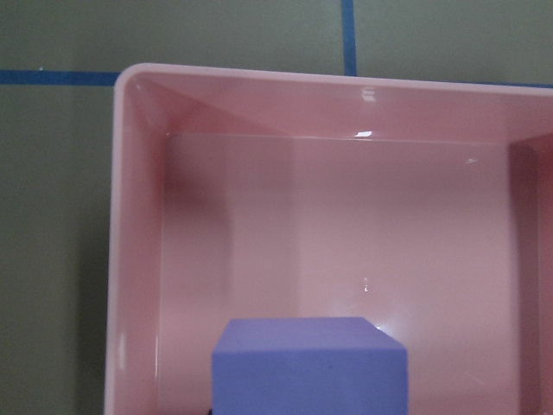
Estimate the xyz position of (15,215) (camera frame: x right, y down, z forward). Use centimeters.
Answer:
(-18.2, 0.5, 27.9)

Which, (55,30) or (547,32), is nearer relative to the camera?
(55,30)

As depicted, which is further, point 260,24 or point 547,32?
point 547,32

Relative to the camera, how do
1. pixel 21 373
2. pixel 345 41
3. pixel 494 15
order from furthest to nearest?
1. pixel 494 15
2. pixel 345 41
3. pixel 21 373

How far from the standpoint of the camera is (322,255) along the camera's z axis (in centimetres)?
31.1

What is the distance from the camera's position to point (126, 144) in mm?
204

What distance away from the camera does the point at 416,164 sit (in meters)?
0.33

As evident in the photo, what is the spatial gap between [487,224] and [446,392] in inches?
5.60

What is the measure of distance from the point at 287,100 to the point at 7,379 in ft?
0.88

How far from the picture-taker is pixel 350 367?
0.483 ft

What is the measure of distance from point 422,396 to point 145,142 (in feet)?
0.94

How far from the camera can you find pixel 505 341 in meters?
0.33

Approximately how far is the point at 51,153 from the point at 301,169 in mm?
181

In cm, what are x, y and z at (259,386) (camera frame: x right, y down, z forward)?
(-0.6, 6.3, 14.2)

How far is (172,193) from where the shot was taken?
294 mm

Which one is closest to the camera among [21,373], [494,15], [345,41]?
[21,373]

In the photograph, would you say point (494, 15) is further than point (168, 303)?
Yes

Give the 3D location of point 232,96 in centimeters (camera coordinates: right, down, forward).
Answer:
(-2.5, -6.4, 22.8)

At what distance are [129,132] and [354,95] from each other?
125 millimetres

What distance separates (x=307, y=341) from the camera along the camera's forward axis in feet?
0.50

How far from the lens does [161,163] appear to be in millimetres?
284

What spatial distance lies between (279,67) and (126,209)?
171 millimetres

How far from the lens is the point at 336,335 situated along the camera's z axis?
163mm
